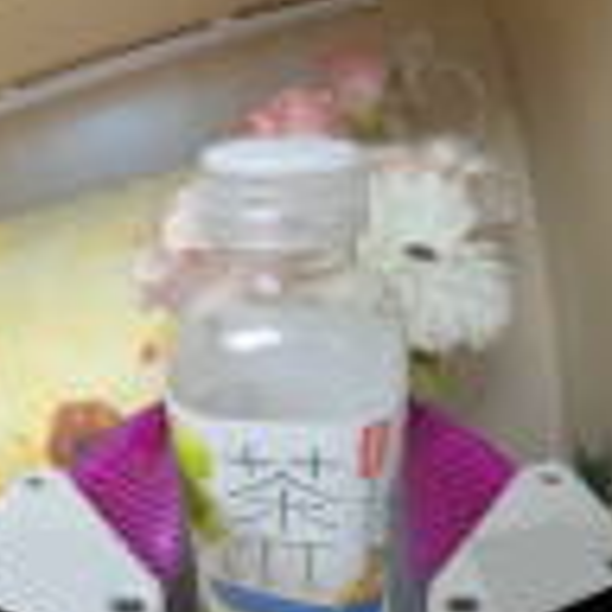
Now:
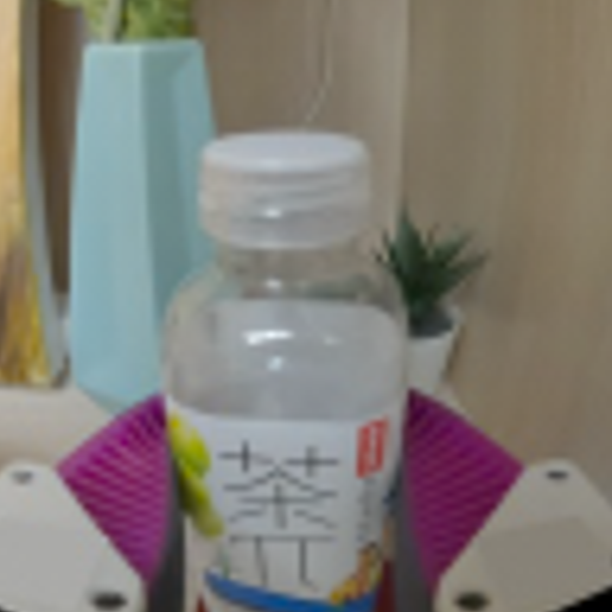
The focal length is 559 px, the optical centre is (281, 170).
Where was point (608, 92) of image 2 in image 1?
out of view
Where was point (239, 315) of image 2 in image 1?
moved
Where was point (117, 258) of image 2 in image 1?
hidden
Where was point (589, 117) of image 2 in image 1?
out of view
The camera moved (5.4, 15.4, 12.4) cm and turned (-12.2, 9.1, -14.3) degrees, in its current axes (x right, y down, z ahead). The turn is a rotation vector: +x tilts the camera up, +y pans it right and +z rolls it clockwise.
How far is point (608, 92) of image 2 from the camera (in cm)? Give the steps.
Same point in image 1: out of view, so can't triangulate
Depth ≈ 17.2 cm
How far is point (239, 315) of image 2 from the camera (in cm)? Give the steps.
Same point in image 1: it moved, so can't triangulate
Depth ≈ 10.4 cm
